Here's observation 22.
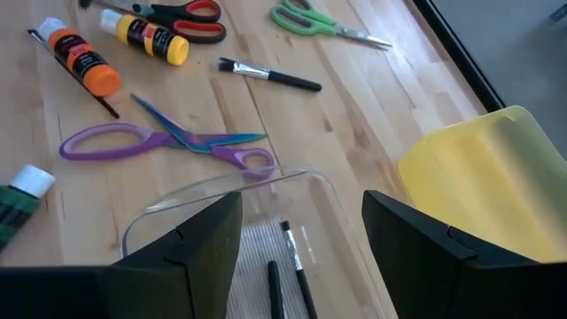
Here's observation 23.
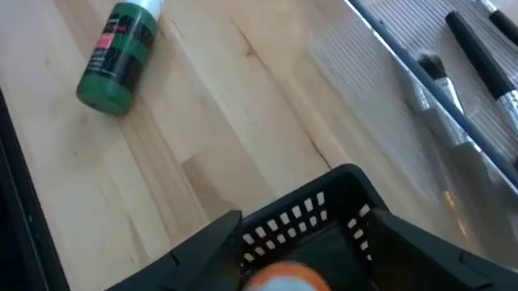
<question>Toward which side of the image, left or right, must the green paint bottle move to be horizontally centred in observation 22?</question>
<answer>right</answer>
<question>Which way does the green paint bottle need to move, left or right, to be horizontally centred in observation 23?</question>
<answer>right</answer>
